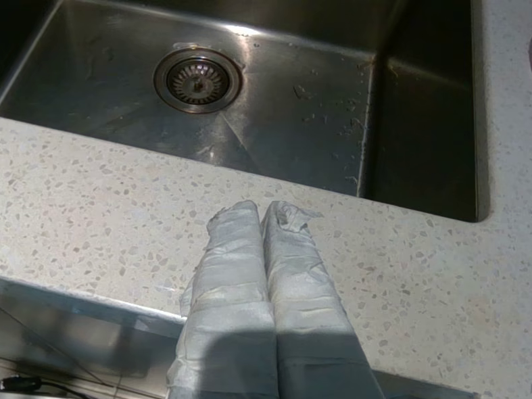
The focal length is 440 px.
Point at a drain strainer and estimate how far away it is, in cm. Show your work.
Pixel: (198, 82)
Edges: (154, 80), (240, 80)
Apparent span = 240 - 154 = 86 px
True span ≈ 12.2 cm
Depth = focal length * true span / apparent span = 440 * 12.2 / 86 = 62.4 cm
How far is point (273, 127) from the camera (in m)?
0.592
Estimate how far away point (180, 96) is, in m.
0.604
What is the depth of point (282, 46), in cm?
64.5
